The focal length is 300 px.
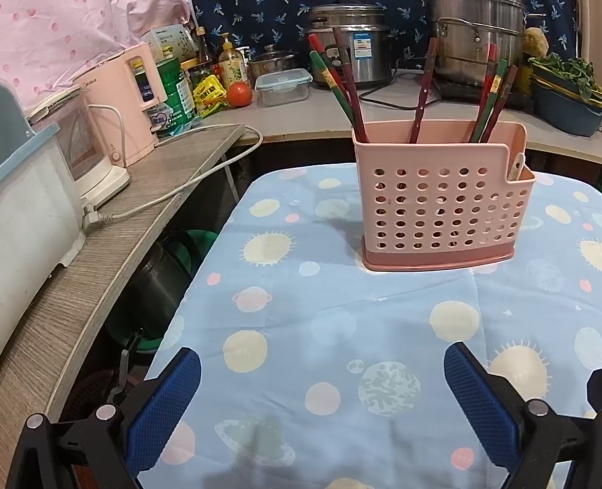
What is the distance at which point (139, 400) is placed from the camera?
0.228ft

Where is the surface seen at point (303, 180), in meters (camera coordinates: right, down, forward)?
(0.004, -0.108, 0.492)

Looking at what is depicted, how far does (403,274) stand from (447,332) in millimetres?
82

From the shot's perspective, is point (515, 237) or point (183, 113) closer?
point (515, 237)

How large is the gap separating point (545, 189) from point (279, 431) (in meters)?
0.517

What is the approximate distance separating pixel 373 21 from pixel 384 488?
929mm

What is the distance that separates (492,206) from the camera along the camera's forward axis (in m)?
0.249

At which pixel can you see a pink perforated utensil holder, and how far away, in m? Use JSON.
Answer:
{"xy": [441, 206], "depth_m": 0.253}

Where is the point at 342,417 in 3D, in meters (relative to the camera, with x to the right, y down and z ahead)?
(0.032, 0.138, 0.209)

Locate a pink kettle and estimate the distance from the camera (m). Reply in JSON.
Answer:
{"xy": [125, 99], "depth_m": 0.487}

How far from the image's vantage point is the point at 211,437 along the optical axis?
210 millimetres

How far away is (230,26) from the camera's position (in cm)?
91.4

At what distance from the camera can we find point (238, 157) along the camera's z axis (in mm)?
462

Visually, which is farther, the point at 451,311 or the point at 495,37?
the point at 495,37

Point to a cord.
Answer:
(183, 187)

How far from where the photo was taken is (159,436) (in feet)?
0.224

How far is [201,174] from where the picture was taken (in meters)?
0.451

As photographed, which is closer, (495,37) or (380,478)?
(380,478)

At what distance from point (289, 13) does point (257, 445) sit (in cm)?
119.8

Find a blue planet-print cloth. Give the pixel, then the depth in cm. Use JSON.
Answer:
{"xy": [368, 313], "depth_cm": 27.8}

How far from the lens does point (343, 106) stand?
9.87 inches
